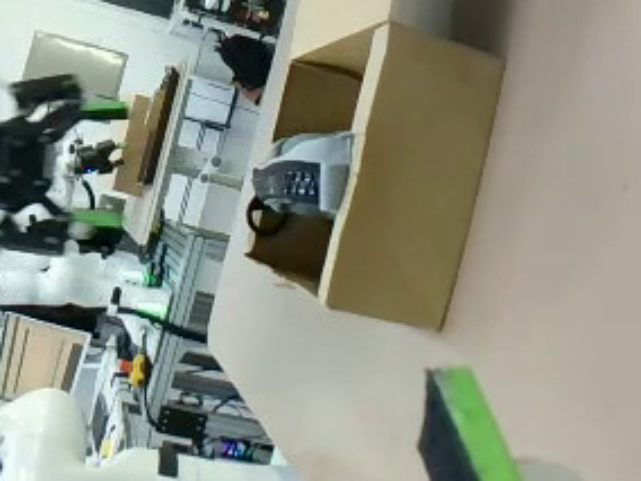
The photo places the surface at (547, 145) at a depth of 45 centimeters.
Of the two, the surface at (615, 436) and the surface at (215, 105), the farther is the surface at (215, 105).
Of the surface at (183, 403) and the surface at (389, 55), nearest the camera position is the surface at (389, 55).
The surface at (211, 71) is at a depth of 552 centimeters.
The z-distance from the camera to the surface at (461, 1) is 61 centimeters.
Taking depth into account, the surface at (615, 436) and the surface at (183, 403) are 223 centimeters apart.
